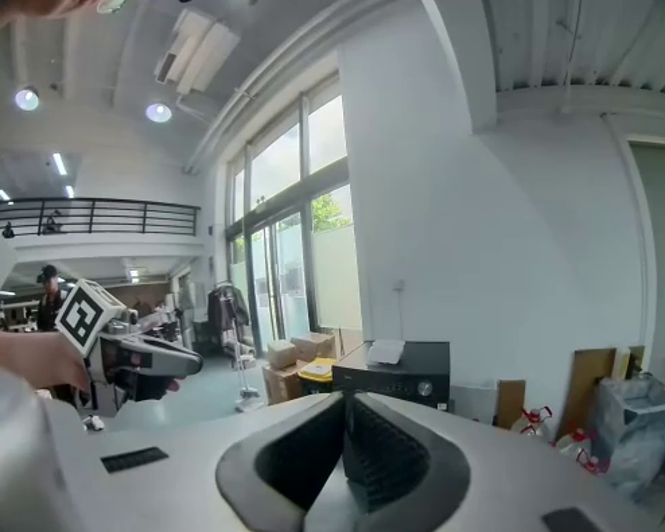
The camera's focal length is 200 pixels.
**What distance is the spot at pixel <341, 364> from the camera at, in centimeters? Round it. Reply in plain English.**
The distance from the camera to the spot at pixel <341, 364> is 99 centimeters.

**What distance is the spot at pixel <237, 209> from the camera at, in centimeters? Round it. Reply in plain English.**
The distance from the camera to the spot at pixel <237, 209> is 420 centimeters.

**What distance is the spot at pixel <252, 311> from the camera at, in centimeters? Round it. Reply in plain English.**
The distance from the camera to the spot at pixel <252, 311> is 356 centimeters.

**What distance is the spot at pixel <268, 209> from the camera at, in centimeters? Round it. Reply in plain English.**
The distance from the camera to the spot at pixel <268, 209> is 328 centimeters.

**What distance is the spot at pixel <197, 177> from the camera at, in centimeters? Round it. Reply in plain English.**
The distance from the camera to the spot at pixel <197, 177> is 484 centimeters.

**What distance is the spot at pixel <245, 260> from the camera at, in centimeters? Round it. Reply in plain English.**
The distance from the camera to the spot at pixel <245, 260> is 369 centimeters.

